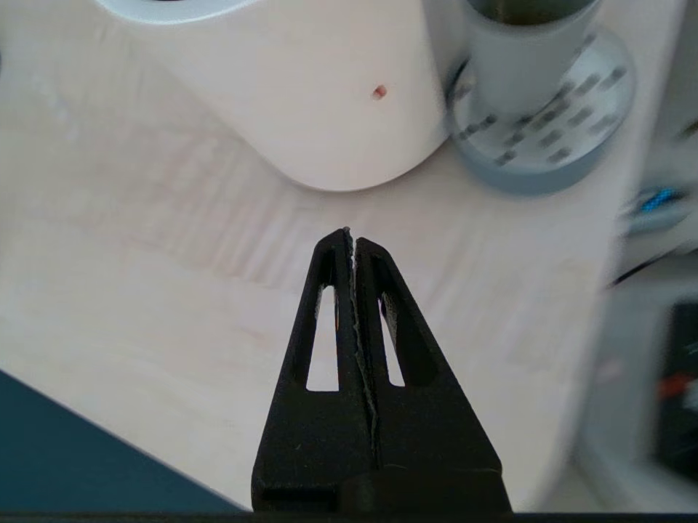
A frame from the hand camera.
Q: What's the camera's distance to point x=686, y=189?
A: 1.021 m
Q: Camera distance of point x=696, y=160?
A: 1.033 m
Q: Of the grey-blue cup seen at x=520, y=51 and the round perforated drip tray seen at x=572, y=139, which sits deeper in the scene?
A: The round perforated drip tray
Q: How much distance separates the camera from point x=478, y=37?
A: 0.272 m
